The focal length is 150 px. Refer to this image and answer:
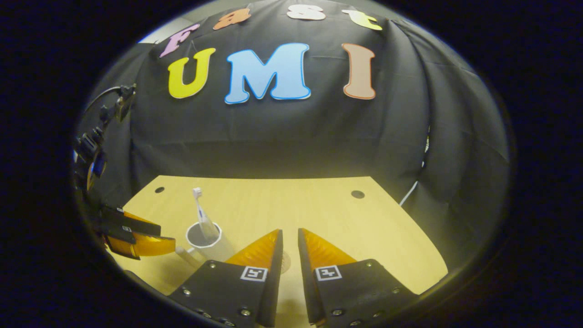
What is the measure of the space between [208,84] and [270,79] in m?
0.293

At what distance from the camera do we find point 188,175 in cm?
71.3

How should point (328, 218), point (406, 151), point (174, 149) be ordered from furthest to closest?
point (174, 149), point (406, 151), point (328, 218)

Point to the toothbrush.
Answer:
(199, 212)

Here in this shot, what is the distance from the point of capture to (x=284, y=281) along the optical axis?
0.689 ft

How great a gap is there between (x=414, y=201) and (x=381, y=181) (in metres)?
0.219

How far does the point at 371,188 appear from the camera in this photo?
0.529 m

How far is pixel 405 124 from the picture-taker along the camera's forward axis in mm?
436

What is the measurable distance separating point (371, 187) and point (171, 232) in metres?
0.724

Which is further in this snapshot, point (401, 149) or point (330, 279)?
point (401, 149)

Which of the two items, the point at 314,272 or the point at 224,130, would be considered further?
the point at 224,130

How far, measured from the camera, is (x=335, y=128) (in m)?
0.518

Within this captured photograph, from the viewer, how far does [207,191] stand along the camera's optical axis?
0.538 m

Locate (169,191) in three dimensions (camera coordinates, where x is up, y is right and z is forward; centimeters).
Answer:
(-6.8, -55.4, 53.7)

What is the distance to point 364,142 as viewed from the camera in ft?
1.770

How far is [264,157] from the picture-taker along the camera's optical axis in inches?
24.00

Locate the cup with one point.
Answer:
(207, 243)

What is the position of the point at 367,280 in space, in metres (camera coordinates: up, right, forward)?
(-0.063, 0.043, 0.054)

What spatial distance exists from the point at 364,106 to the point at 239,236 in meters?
0.629
